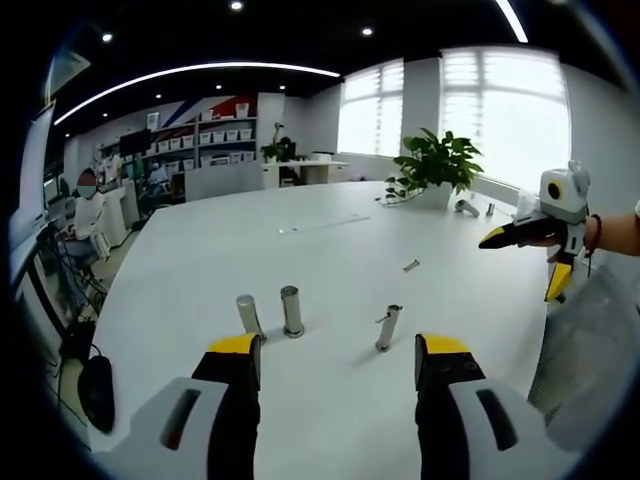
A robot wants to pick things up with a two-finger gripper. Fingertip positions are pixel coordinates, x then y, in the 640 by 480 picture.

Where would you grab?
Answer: [[273, 313], [309, 310]]

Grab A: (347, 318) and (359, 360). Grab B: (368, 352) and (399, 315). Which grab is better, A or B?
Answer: B

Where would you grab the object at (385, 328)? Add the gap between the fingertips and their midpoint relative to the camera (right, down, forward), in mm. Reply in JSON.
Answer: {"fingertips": [[378, 317], [393, 341]], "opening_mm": 38, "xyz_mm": [55, 92, 212]}

